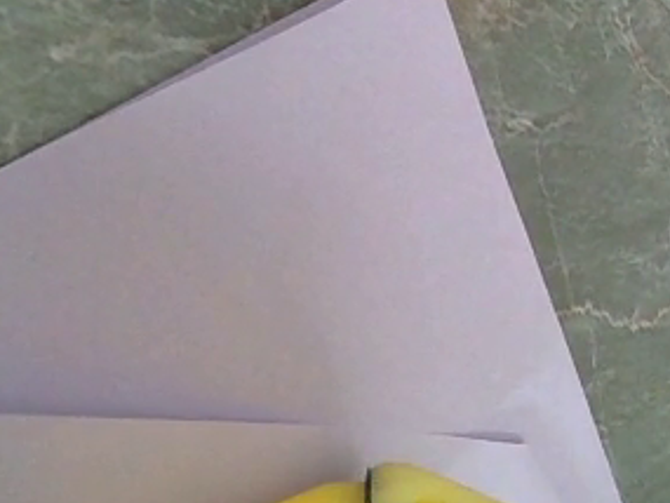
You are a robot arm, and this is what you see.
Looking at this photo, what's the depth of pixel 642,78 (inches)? About 4.8 in.
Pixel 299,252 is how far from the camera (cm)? Approximately 9.1 cm.
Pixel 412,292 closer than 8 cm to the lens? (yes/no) no
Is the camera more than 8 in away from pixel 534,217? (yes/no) no
